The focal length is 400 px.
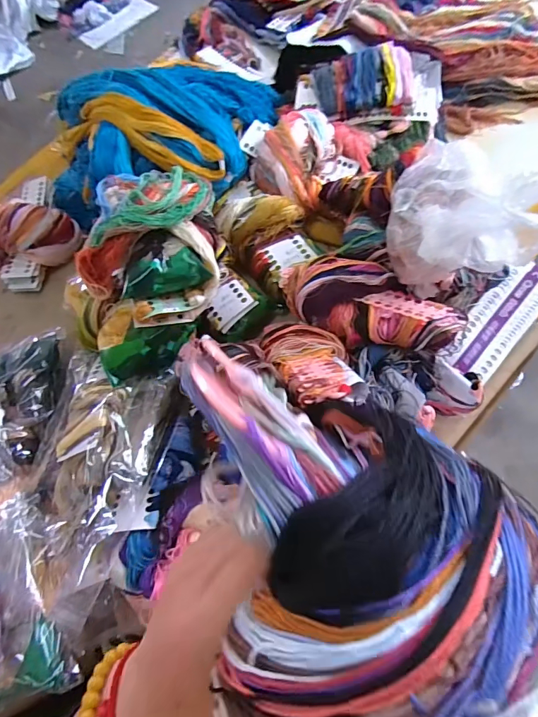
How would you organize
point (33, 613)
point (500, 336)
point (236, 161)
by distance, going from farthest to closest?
point (236, 161), point (500, 336), point (33, 613)

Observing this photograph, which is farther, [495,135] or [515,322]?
[495,135]

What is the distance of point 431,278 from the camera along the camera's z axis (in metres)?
0.61

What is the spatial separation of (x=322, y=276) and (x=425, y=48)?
0.63 m

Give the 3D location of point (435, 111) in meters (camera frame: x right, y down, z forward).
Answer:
(0.361, -0.533, 0.863)

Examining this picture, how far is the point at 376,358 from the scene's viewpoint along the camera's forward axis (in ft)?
1.98

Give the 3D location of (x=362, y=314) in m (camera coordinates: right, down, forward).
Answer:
(0.143, -0.067, 0.613)

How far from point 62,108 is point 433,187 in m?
0.80

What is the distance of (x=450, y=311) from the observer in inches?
23.03

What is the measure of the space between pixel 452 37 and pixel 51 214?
979mm

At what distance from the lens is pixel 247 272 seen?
2.639ft

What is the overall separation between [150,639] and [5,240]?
0.90 m

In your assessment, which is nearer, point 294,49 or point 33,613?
point 33,613

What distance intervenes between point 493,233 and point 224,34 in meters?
1.12

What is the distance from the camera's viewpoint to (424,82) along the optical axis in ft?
2.81

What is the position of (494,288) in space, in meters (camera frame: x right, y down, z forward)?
(0.382, -0.119, 0.678)

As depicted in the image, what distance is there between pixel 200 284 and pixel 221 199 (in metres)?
0.26

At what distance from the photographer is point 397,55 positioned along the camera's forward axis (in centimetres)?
82.9

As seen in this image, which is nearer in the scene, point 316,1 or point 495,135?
point 495,135

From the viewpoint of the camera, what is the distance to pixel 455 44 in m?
0.91

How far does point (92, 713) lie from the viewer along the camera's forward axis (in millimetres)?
179

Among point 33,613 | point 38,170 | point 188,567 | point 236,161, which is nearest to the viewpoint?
point 188,567

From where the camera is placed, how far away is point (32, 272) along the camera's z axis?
88.0 cm
